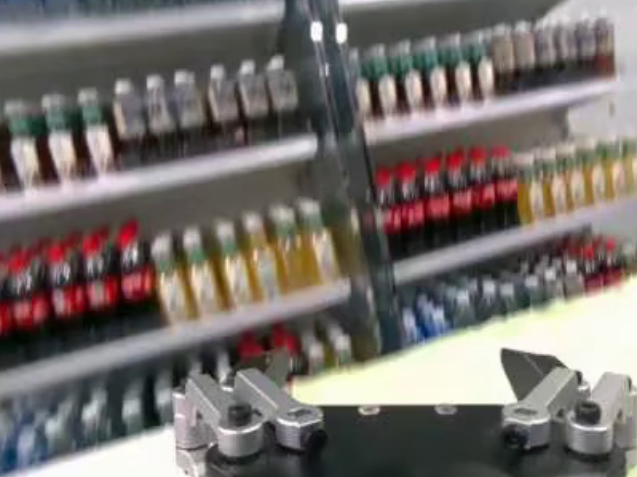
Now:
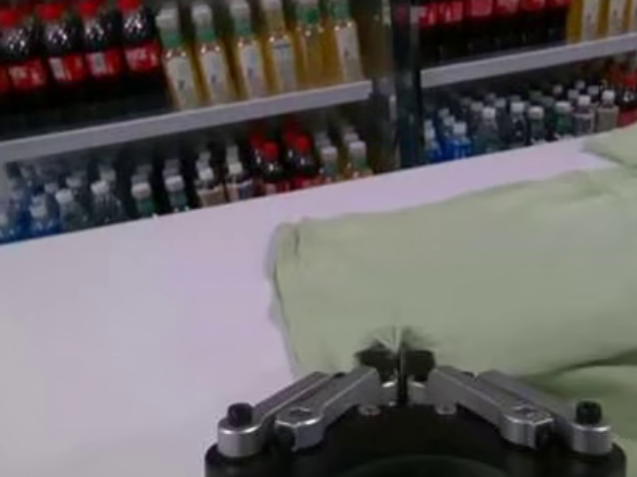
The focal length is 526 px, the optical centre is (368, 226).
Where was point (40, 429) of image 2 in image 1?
out of view
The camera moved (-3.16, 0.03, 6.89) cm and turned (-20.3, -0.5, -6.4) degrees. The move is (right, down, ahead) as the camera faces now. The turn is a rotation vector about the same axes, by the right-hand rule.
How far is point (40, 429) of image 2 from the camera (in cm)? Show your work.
Match in image 1: out of view, so can't triangulate
Depth by eye ≈ 27.8 cm
